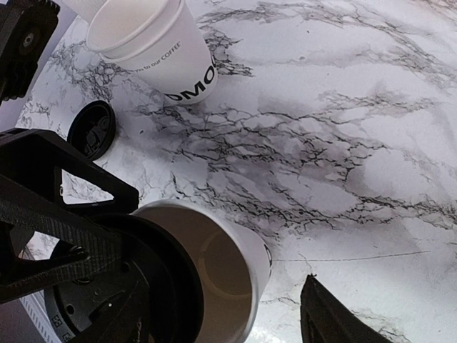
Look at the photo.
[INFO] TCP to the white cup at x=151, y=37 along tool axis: 12 cm
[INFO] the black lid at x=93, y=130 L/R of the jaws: left
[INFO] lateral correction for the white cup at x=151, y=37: left by 5 cm
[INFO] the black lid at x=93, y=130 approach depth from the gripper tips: 25 cm
